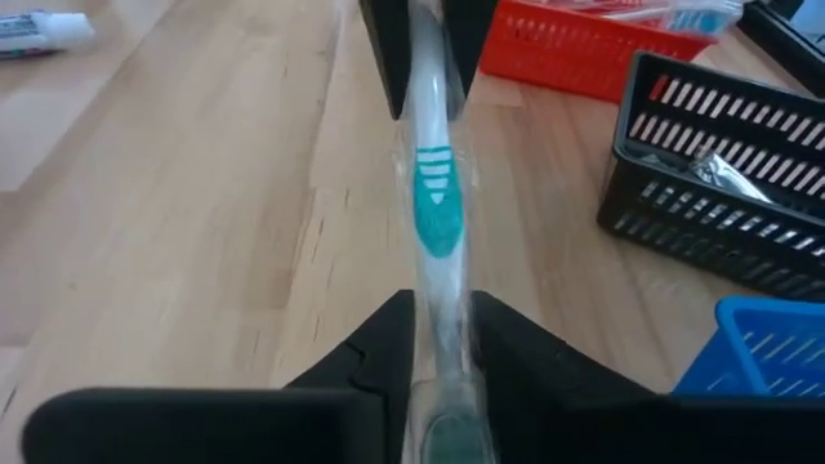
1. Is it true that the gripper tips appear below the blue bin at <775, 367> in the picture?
No
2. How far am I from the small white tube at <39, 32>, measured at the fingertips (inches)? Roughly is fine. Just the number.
13
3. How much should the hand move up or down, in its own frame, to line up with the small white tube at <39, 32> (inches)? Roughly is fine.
3 up
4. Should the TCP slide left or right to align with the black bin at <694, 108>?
right
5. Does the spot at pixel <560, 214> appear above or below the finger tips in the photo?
Above
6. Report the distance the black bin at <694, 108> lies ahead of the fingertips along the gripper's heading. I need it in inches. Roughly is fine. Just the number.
6
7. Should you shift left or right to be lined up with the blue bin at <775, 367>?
right
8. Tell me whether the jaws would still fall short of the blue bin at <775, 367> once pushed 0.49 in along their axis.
Yes
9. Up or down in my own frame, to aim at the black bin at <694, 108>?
up
